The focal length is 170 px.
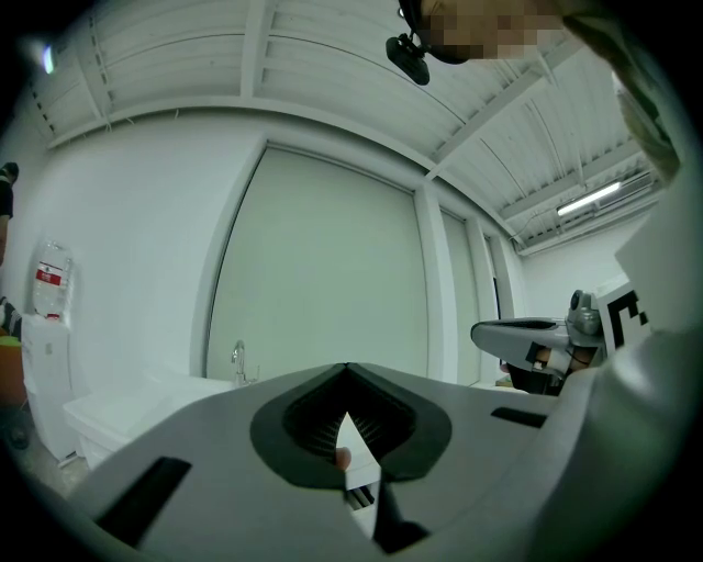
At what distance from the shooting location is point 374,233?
4.295 ft

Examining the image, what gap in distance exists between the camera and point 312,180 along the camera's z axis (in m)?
1.181

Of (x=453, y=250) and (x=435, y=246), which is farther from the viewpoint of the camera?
(x=453, y=250)

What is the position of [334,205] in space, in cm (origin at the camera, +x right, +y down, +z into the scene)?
(-12.5, -58.2, 120.7)

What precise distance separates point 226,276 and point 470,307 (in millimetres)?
2202

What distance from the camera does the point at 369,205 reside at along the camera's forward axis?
1365 mm

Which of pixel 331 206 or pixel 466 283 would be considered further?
pixel 466 283

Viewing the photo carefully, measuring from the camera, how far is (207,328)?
68.5 centimetres

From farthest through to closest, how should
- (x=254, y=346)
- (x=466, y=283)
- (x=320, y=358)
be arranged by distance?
(x=466, y=283)
(x=320, y=358)
(x=254, y=346)

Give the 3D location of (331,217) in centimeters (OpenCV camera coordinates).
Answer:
(-14.3, -46.7, 117.0)

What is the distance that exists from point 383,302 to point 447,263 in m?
0.733

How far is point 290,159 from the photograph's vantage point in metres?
1.149

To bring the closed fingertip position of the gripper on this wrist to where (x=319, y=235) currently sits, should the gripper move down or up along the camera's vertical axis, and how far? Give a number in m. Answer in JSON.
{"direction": "up", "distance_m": 0.366}

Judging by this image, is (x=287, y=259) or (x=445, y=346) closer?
(x=287, y=259)

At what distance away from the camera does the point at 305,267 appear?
1007 mm

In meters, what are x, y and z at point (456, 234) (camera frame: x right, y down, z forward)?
(1.337, -0.597, 1.859)

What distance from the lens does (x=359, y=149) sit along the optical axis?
1.250 m

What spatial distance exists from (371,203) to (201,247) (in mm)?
1289

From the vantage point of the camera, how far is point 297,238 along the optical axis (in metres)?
1.024

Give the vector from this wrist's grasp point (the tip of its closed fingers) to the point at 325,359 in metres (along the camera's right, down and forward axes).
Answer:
(-0.156, 0.411, 0.817)

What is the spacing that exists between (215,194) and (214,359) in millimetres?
907

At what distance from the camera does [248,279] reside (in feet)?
2.777

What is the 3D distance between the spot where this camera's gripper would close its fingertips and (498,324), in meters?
0.136

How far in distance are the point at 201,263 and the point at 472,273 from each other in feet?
8.290

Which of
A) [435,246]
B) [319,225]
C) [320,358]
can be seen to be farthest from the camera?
[435,246]

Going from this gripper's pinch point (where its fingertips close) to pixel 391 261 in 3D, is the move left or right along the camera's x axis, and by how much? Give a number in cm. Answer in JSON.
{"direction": "right", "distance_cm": 32.4}

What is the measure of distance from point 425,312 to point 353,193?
1.202 metres
